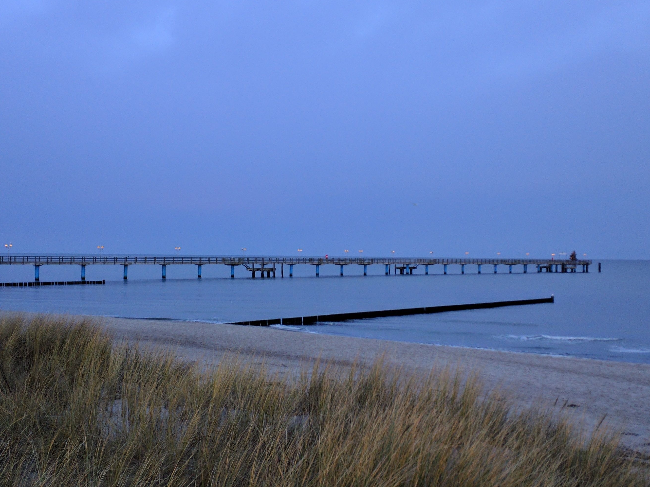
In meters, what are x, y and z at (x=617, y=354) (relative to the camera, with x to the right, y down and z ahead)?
(10.62, 4.07, 21.01)

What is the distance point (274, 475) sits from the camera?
3388mm

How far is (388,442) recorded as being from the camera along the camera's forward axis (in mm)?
4010

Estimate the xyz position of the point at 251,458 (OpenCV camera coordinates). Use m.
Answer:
(-0.48, 1.41, 3.71)

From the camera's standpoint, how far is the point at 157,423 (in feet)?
14.4

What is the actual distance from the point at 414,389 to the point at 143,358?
384 centimetres

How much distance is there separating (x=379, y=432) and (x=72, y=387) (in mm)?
3682

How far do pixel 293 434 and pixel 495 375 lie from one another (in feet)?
27.8

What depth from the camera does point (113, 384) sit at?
19.5 ft

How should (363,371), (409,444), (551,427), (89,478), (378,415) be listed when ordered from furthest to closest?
1. (363,371)
2. (551,427)
3. (378,415)
4. (409,444)
5. (89,478)

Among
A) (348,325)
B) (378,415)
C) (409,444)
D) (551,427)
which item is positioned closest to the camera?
(409,444)

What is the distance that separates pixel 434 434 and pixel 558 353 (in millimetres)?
17286

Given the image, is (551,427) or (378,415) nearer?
(378,415)

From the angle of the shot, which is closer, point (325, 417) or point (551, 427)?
point (325, 417)

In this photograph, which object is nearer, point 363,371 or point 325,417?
point 325,417

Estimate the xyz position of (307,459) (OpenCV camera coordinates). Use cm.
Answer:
(-12, 138, 362)

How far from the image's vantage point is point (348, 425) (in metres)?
4.70

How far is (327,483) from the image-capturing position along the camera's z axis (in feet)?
10.6

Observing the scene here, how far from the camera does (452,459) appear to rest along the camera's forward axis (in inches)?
156

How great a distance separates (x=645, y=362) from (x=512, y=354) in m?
5.67

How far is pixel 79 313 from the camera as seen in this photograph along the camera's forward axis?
31888 mm

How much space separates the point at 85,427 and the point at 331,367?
6223 millimetres

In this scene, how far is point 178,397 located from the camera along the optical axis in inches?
199
